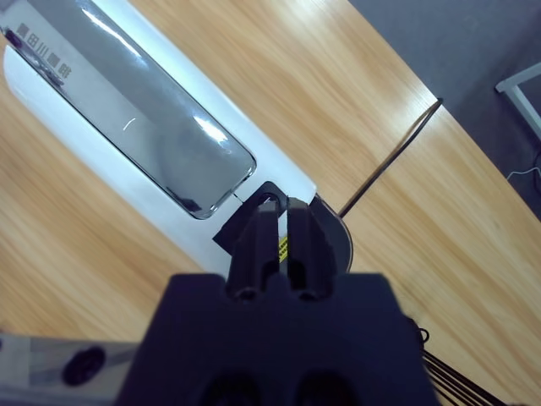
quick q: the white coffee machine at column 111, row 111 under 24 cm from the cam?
Yes.

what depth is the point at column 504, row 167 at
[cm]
133

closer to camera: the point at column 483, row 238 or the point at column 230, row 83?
point at column 230, row 83

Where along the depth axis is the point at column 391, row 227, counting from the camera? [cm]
40

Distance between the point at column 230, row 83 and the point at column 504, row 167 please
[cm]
162

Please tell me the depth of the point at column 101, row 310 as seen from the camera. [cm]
33

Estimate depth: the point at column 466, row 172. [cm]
42

